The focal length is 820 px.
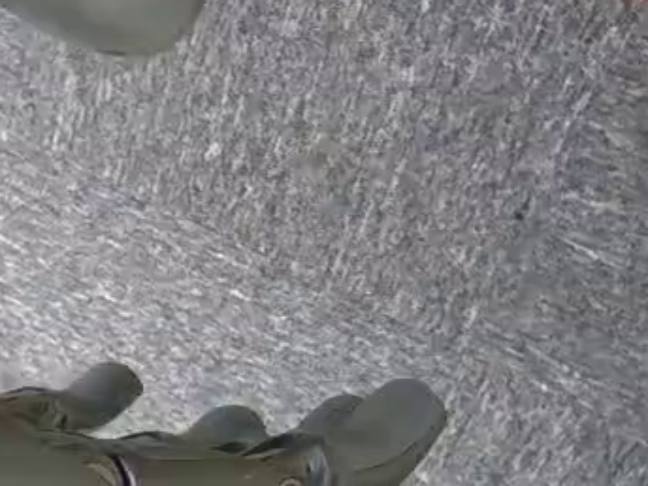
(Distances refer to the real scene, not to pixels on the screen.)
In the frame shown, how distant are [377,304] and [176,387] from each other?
0.865 ft

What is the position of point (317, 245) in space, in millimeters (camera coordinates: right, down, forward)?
(-9, 3, 763)

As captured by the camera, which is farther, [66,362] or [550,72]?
[66,362]

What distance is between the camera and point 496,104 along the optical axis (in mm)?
665

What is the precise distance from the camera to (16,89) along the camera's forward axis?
81.9 centimetres

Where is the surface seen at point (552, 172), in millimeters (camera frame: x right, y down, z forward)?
(176, -54, 669)

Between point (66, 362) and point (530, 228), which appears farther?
point (66, 362)

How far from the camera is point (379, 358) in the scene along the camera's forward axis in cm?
78.3

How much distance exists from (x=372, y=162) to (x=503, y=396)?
0.24 meters

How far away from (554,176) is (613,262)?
0.08 m

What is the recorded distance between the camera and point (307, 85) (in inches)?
28.05

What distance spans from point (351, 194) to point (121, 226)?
256mm

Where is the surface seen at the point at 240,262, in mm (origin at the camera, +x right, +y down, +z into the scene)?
(-84, 20, 798)

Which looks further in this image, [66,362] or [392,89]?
[66,362]

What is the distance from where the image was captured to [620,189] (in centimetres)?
65.8

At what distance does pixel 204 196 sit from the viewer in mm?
786

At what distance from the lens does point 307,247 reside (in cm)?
76.7

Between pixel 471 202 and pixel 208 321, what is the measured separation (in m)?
0.30

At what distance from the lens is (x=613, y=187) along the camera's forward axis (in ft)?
2.16

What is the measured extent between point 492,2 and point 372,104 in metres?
0.12

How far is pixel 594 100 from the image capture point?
2.104 ft
